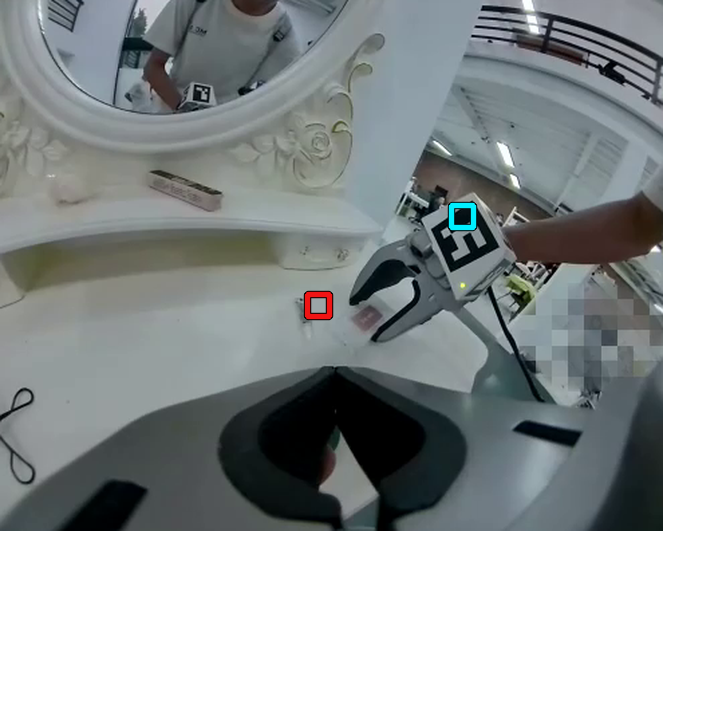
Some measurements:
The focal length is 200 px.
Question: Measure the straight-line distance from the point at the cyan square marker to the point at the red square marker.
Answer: approx. 211 mm

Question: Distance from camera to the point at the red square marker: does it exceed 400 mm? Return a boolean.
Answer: false

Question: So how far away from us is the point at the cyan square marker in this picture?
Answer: approx. 171 mm

